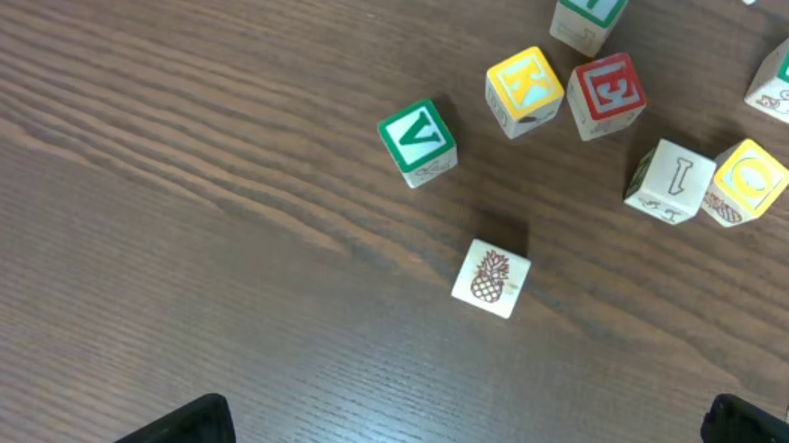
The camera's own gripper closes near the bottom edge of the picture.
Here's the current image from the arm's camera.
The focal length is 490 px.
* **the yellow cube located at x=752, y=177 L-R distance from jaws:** Right by 14 cm.
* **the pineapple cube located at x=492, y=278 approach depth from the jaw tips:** 13 cm.
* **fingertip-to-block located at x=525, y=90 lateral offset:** Right by 3 cm.
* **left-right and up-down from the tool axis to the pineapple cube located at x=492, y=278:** Right by 1 cm, down by 4 cm.
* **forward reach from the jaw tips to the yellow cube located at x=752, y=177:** 16 cm.
